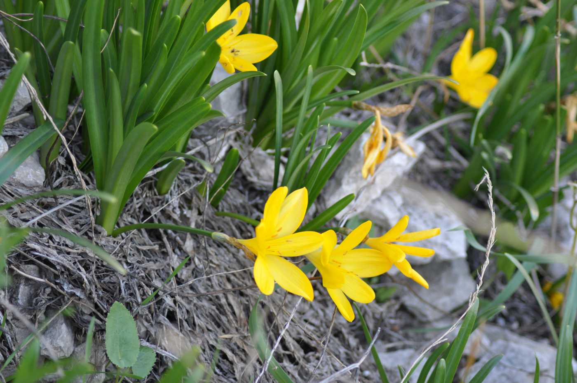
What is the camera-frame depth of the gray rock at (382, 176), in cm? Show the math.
Edge pixels: (335, 217), (422, 142)
Real size parallel to the image plane ~ 7.9 cm
Size in pixels = sqrt((422 - 335)**2 + (217 - 142)**2) = 115 px
Focal length ~ 1450 px
Distance from the camera = focal length * real size / size in pixels = 1450 * 7.9 / 115 = 99.6 cm
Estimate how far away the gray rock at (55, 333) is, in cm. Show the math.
Edge pixels: (59, 314), (59, 358)
Real size parallel to the image plane ~ 2.5 cm
Size in pixels = 358 - 314 = 44 px
Distance from the camera = focal length * real size / size in pixels = 1450 * 2.5 / 44 = 82.4 cm
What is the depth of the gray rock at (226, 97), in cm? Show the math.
Edge pixels: (217, 63), (238, 122)
Real size parallel to the image plane ~ 4.1 cm
Size in pixels = sqrt((238 - 217)**2 + (122 - 63)**2) = 63 px
Distance from the camera = focal length * real size / size in pixels = 1450 * 4.1 / 63 = 94.4 cm
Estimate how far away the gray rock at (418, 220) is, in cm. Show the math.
Edge pixels: (369, 204), (466, 256)
Real size parallel to the image plane ~ 7.8 cm
Size in pixels = sqrt((466 - 369)**2 + (256 - 204)**2) = 110 px
Distance from the camera = focal length * real size / size in pixels = 1450 * 7.8 / 110 = 102.8 cm
